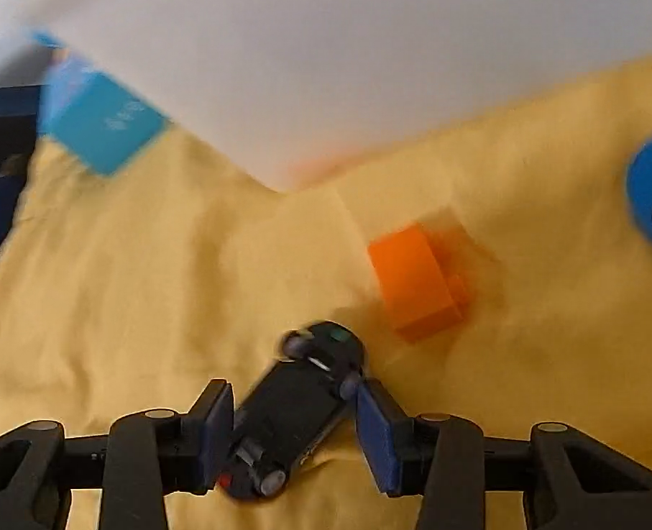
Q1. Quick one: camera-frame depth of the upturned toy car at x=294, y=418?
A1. 15.7 cm

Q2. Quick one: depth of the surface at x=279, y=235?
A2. 20.6 cm

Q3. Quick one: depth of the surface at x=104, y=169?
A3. 29.7 cm

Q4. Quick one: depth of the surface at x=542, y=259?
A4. 14.6 cm

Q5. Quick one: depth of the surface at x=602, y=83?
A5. 15.3 cm

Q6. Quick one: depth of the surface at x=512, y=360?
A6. 13.9 cm

